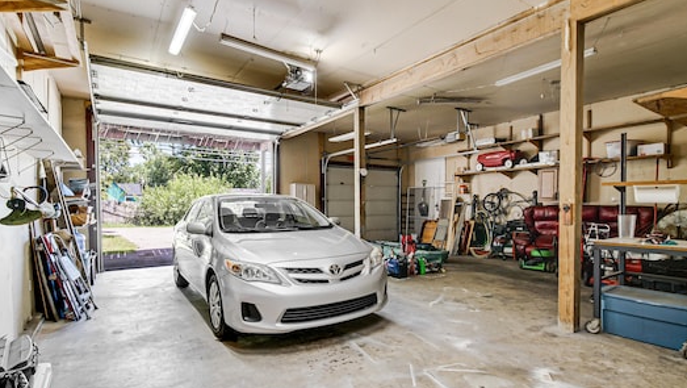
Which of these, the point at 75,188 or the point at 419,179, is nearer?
the point at 75,188

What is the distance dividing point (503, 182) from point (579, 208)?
5.31m

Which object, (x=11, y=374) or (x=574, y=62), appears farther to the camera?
(x=574, y=62)

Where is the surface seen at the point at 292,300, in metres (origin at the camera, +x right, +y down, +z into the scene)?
(-0.39, 0.81, 2.57)

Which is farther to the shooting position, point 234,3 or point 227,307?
point 234,3

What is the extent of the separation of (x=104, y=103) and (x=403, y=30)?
467 cm

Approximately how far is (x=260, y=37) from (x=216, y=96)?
147cm

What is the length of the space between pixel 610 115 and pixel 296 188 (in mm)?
6619

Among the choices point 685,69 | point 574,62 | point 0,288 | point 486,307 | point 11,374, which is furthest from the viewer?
point 685,69

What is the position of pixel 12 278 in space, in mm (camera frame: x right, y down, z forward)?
(-2695, 684, 2796)

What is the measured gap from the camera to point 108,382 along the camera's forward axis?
2.29m

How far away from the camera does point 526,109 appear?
22.7ft

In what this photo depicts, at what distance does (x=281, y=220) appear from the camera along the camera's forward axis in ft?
12.2

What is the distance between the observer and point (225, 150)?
9.07 meters

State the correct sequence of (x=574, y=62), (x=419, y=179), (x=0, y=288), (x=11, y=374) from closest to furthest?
(x=11, y=374), (x=0, y=288), (x=574, y=62), (x=419, y=179)

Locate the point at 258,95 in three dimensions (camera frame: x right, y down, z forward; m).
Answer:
(-1.25, -1.45, 4.95)

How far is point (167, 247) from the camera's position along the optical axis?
879 cm

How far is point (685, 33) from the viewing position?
12.1 ft

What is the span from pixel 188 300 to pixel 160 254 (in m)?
4.31

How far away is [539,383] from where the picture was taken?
7.11ft

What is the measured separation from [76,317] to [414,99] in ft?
18.5

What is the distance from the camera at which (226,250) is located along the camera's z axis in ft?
9.49

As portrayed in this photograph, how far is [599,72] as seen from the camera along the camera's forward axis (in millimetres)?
4934
